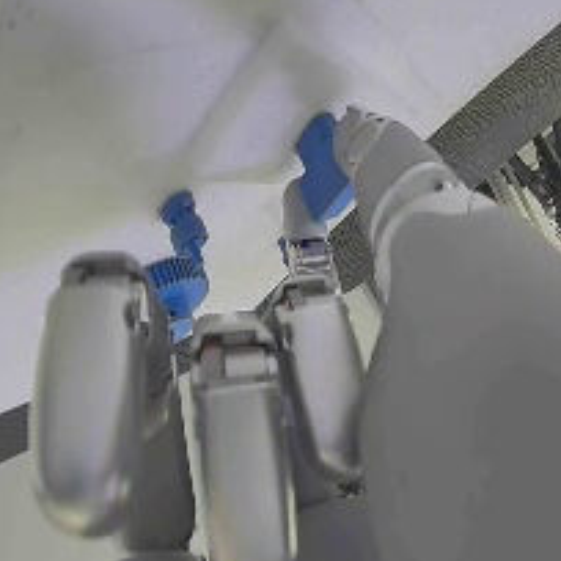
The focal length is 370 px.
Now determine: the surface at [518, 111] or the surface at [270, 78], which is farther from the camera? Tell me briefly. The surface at [518, 111], by depth.
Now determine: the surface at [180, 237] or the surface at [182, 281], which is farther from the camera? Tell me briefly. The surface at [182, 281], by depth.
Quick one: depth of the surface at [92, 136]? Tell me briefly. 0.095 metres, roughly.
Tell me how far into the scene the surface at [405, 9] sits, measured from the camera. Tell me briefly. Somewhere near 0.103 metres.
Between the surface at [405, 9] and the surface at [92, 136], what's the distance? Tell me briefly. Approximately 0.098 metres.
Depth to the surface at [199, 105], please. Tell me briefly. It's about 0.110 metres away.
